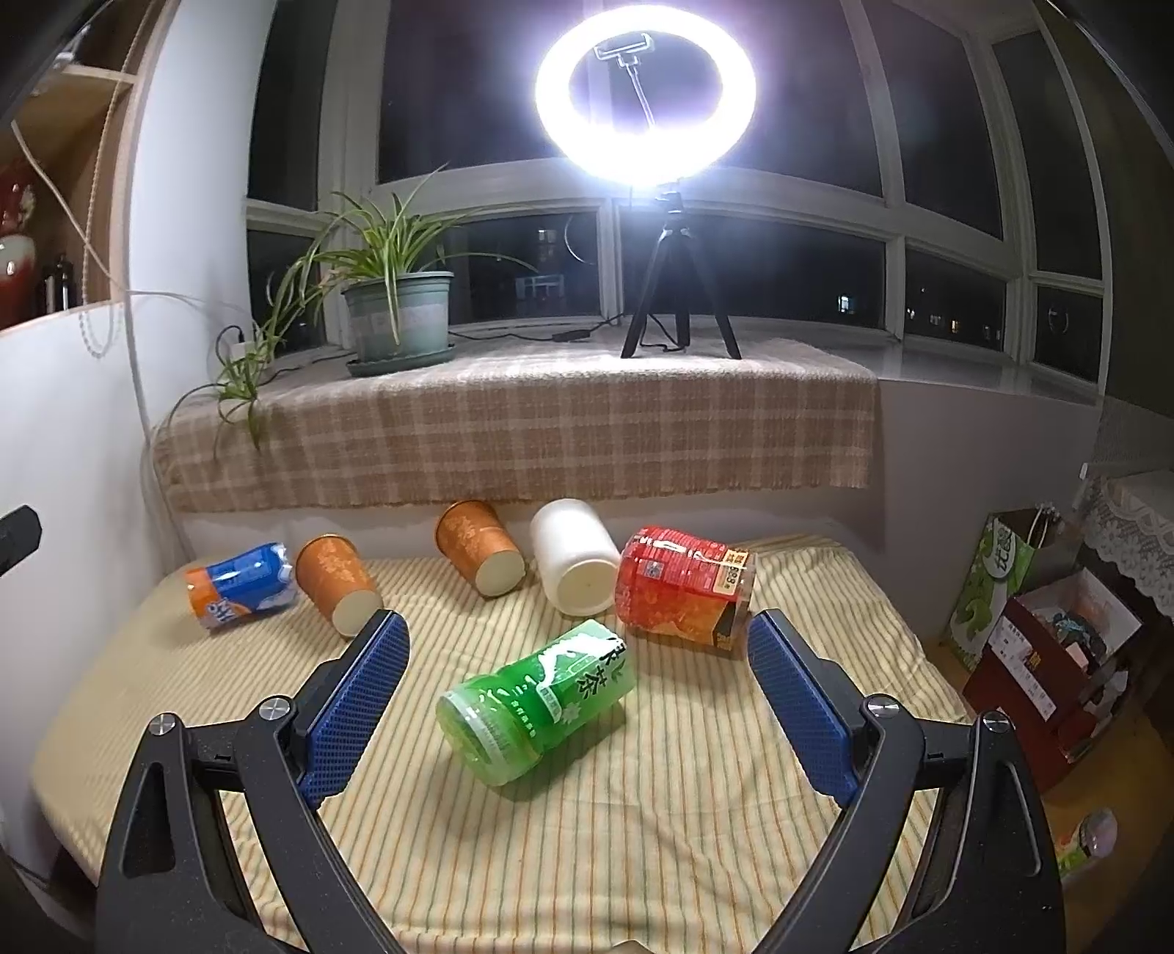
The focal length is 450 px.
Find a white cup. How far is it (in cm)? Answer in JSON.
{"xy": [574, 556], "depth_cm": 35.5}
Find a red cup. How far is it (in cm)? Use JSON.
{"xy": [687, 588], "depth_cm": 30.6}
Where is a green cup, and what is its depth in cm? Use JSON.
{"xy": [536, 701], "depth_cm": 23.0}
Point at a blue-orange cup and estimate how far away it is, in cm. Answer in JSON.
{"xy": [239, 585], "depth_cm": 34.4}
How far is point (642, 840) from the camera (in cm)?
19.1
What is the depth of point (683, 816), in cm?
20.2
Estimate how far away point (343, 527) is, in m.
0.48
